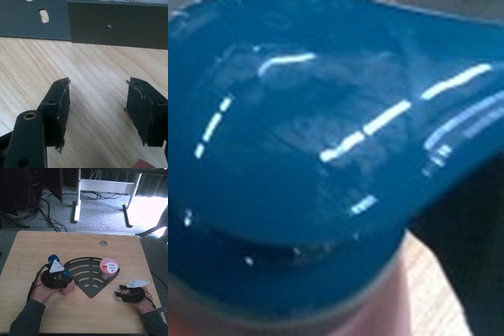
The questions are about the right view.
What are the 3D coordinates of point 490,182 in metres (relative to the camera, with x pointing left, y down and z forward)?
(-0.019, 0.002, 0.089)

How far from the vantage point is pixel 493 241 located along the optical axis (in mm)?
90

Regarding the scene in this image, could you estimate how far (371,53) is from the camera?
76 millimetres

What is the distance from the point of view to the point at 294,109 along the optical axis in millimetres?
71

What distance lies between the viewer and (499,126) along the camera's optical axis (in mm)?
78

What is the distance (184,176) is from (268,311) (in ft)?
0.069

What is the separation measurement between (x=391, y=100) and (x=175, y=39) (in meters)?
0.027

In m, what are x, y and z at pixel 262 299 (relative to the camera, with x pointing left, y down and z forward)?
(0.009, 0.016, 0.079)

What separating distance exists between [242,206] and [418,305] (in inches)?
6.02

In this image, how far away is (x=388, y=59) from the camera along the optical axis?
0.076 metres

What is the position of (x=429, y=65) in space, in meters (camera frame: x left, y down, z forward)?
(-0.011, -0.012, 0.077)

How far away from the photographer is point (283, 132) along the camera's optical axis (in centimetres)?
7.0

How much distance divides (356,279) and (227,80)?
0.029 metres

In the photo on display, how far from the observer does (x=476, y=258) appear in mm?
94

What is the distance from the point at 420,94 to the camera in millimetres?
75

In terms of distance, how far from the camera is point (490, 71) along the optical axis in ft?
0.256
